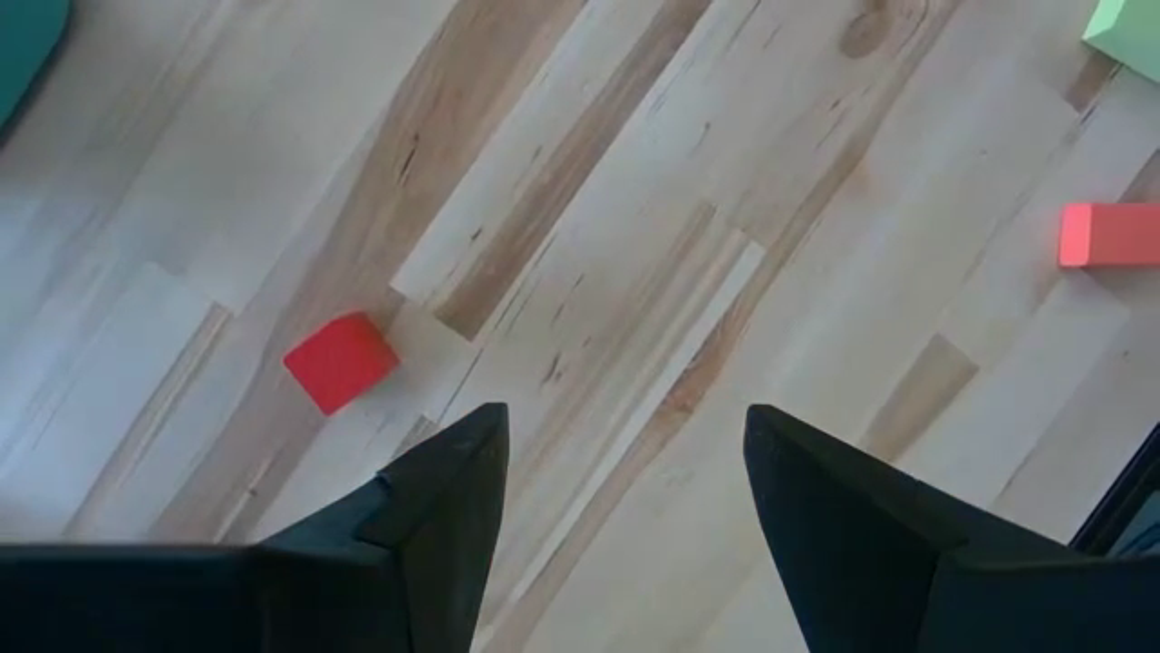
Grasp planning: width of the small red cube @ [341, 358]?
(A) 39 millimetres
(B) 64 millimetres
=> (A)
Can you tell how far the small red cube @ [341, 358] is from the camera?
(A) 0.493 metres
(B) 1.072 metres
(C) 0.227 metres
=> (C)
